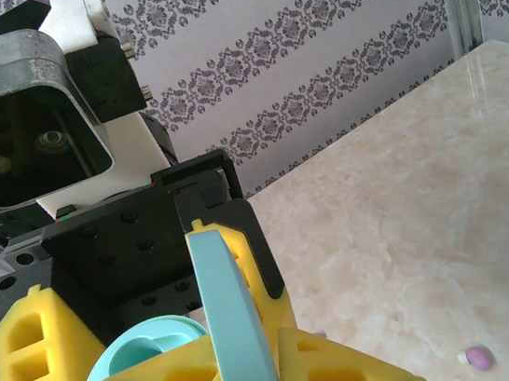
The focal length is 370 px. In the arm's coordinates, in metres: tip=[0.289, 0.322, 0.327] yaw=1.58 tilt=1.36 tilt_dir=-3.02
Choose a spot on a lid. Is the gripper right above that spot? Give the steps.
Lid: at (237, 342)
Going straight down, the gripper lands at: (267, 344)
Error right in the image: about 0.008 m (measured parallel to the ground, though from here the point appears left of the landing spot)
Error up in the image: about -0.016 m
Image right, in the arm's axes = (cos(yaw), sin(yaw)) = (cos(1.58), sin(1.58)) = (-0.009, 1.000)
Image up, in the arm's axes = (-sin(yaw), cos(yaw)) = (-1.000, -0.009)
Move = error right * image right + error up * image up = 0.008 * (-0.009, 1.000) + (-0.016) * (-1.000, -0.009) = (0.016, 0.008) m
Goal = tip + move = (0.289, 0.322) + (0.016, 0.008) = (0.305, 0.330) m
Distance to move = sqrt(0.016^2 + 0.008^2) = 0.018 m
Lined up (within 0.02 m)? 0.018 < 0.02, so yes
